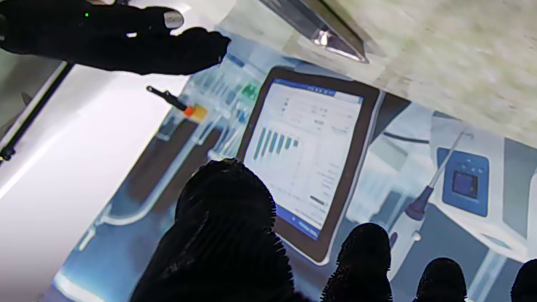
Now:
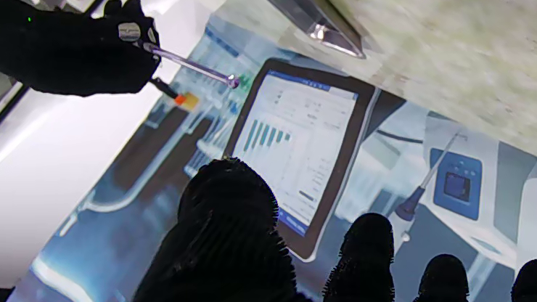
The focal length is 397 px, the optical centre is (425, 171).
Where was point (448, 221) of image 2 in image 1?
[457, 219]
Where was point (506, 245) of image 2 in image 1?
[516, 240]
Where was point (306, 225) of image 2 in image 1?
[318, 229]
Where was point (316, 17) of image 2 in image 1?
[319, 24]
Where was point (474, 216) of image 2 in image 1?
[484, 213]
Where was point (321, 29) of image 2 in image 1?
[324, 35]
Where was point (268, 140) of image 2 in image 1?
[277, 147]
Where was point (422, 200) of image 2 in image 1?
[431, 199]
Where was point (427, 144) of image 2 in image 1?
[433, 144]
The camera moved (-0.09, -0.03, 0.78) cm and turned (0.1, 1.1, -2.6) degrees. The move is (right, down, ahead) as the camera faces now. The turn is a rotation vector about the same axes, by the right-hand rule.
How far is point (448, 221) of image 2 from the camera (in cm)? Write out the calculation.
Match in image 1: (457, 219)
Lens distortion: small
Without the rotation = (457, 219) rotated by (-0.1, -1.1, 2.6) degrees = (447, 221)
Parallax in x = 447 - 448 = -1 px, too small to triangulate
Estimated depth: about 65.2 cm
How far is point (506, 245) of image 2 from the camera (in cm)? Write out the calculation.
Match in image 1: (516, 240)
Lens distortion: small
Without the rotation = (516, 240) rotated by (-0.1, -1.1, 2.6) degrees = (505, 244)
Parallax in x = 505 - 506 = -1 px, too small to triangulate
Estimated depth: about 60.3 cm
